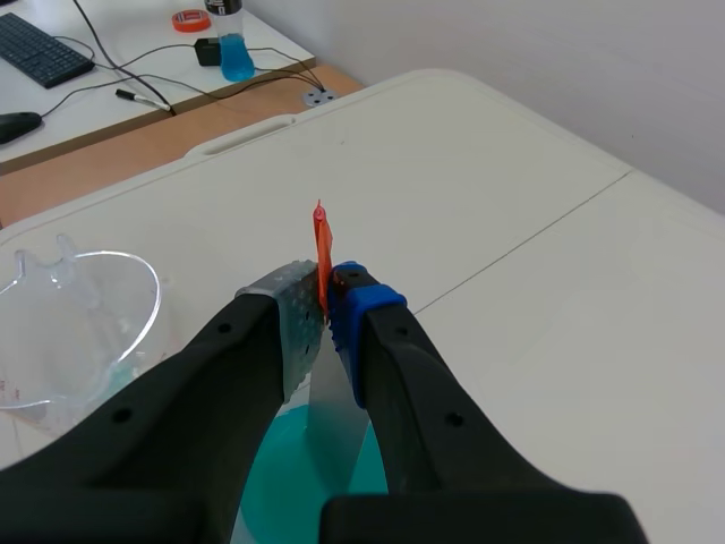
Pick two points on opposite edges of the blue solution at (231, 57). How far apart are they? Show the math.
True size ≈ 5.7 cm
Edges: (220, 58), (249, 57)
Apparent size = √((249 − 220)² + (58 − 57)²) = 29 px
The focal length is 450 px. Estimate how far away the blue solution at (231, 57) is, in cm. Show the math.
Distance from the camera = focal length × true size / apparent size = 450 × 5.7 / 29 = 88.4 cm
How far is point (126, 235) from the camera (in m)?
0.36
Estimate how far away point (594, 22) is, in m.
0.51
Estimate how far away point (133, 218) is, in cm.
37.2
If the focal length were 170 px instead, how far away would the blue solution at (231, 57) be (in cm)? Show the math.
Distance from the camera = focal length × true size / apparent size = 170 × 5.7 / 29 = 33.4 cm
